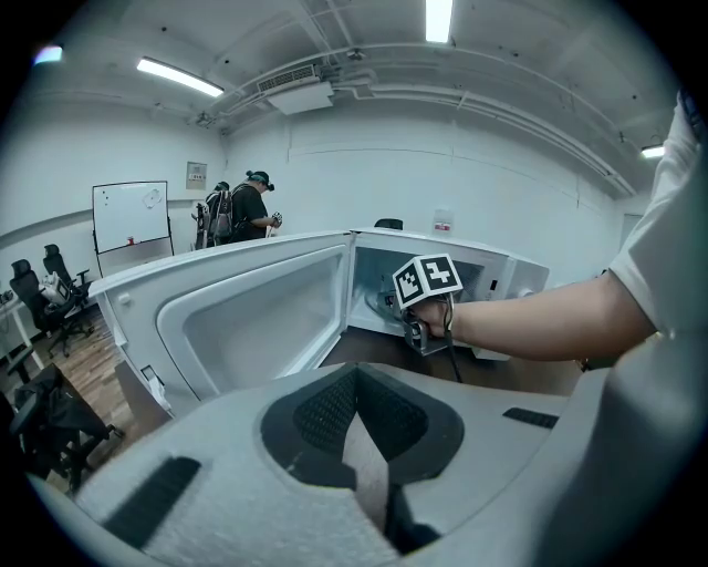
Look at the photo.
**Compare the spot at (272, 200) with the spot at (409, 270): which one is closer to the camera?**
the spot at (409, 270)

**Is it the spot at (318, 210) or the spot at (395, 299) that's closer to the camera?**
the spot at (395, 299)

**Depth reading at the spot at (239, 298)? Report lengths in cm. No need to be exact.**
14 cm

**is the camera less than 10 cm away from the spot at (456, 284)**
no

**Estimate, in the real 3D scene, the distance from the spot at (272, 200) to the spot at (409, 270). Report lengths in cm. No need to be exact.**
321 cm

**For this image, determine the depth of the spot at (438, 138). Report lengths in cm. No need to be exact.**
177 cm

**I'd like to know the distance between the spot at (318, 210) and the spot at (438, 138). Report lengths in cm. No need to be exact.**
210 cm

